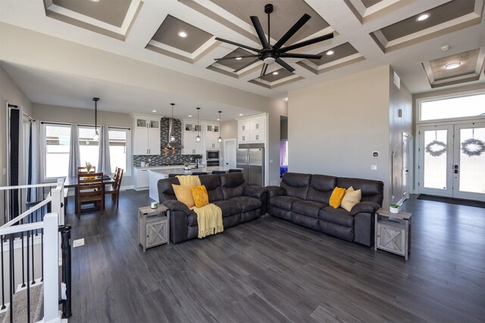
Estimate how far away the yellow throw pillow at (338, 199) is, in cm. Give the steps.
Endpoints: (341, 187), (332, 207)
Real size ≈ 41.5 cm
Apparent size = sqrt((341 - 332)^2 + (207 - 187)^2) = 22 px
Focal length ≈ 210 px
Distance from the camera = focal length * real size / apparent size = 210 * 41.5 / 22 = 396.1 cm
